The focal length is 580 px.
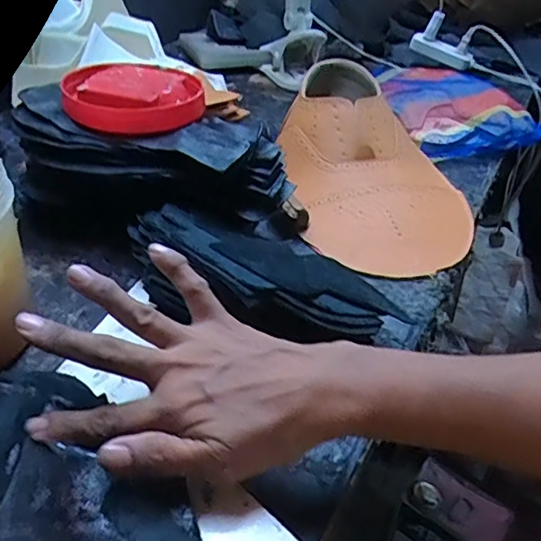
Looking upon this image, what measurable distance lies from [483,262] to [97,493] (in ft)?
3.31

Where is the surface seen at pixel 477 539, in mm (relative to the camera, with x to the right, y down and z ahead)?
(322, 420, 902)

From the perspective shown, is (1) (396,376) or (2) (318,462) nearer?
(1) (396,376)

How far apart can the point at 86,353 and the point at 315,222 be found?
29.7cm

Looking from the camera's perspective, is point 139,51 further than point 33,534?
Yes

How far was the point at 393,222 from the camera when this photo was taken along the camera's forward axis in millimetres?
542

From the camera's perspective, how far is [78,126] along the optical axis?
476 millimetres

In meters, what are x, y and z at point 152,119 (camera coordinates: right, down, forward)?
(-0.096, -0.123, 0.471)

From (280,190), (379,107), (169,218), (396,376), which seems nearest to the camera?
(396,376)

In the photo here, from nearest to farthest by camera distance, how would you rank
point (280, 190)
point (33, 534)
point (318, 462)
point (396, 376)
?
point (33, 534) → point (396, 376) → point (318, 462) → point (280, 190)

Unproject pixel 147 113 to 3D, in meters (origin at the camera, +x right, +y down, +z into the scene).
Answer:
(-0.099, -0.127, 0.468)

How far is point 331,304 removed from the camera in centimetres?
38.4

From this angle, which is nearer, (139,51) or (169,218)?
(169,218)

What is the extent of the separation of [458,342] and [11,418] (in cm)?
95.2

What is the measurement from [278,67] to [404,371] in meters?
0.68

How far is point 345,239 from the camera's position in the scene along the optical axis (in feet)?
1.76

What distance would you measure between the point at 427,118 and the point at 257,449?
0.57 metres

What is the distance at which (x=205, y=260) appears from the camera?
0.38m

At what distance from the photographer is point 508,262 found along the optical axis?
1190 mm

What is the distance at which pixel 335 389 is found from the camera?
30.1 centimetres

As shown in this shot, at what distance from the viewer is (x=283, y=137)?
24.46 inches

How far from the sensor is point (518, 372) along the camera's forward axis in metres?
0.32

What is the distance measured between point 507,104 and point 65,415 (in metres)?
0.66
